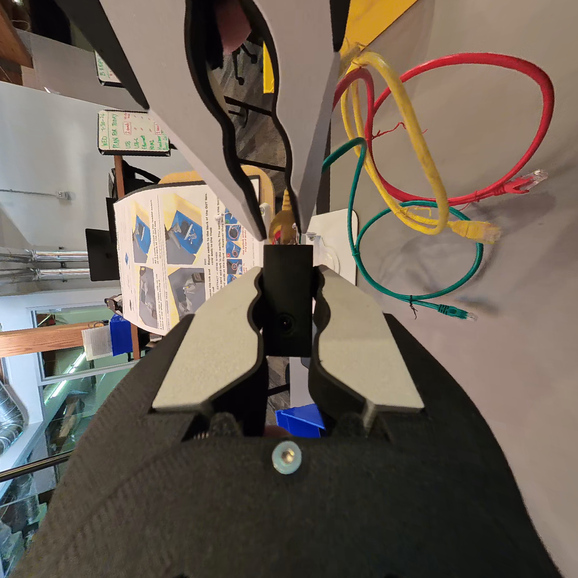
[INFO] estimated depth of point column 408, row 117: 0.4 ft
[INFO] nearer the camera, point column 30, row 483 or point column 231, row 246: point column 231, row 246
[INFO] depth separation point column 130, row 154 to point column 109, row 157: 8.0 ft
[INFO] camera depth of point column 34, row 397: 10.0 ft
